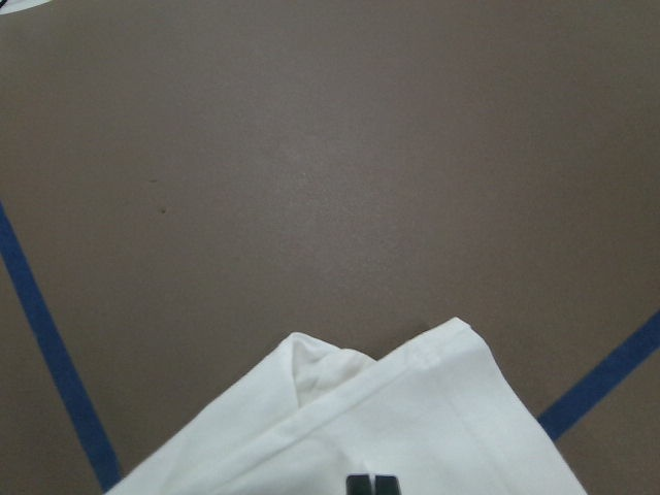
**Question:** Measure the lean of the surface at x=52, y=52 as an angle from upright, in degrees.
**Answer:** ~90 degrees

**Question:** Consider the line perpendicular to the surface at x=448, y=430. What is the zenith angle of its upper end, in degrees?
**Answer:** ~5 degrees

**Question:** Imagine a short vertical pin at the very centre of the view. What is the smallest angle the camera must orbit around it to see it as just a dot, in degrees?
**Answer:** ~28 degrees

